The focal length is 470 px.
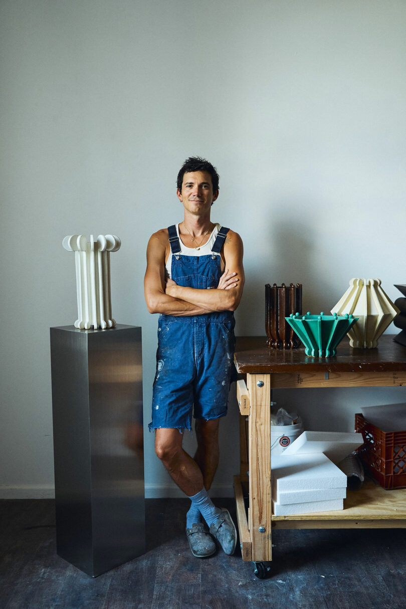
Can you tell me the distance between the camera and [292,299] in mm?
2227

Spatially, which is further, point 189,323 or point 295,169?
point 295,169

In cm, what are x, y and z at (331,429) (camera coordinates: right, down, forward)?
(74, 72, 274)

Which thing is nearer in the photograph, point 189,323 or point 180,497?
point 189,323

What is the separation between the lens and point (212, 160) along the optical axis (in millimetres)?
2658

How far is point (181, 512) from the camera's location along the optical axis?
8.50 feet

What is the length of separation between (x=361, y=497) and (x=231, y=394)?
35.8 inches

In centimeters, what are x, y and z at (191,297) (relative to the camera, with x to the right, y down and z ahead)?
(-5, -3, 216)

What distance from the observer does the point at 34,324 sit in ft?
9.05

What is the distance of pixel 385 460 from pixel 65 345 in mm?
1528

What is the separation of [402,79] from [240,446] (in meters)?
2.20

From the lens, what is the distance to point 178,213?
8.80 feet

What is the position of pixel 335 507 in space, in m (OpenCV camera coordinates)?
(0.55, 0.85, 1.98)

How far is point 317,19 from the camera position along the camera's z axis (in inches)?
102

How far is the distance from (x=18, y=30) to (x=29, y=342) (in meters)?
1.74

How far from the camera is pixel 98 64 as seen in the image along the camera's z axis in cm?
264

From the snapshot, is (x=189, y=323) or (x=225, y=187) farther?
(x=225, y=187)

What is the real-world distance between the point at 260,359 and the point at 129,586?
1.08 m

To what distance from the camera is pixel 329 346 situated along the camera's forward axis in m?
1.96

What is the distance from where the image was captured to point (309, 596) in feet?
6.15

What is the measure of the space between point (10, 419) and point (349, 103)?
2650mm
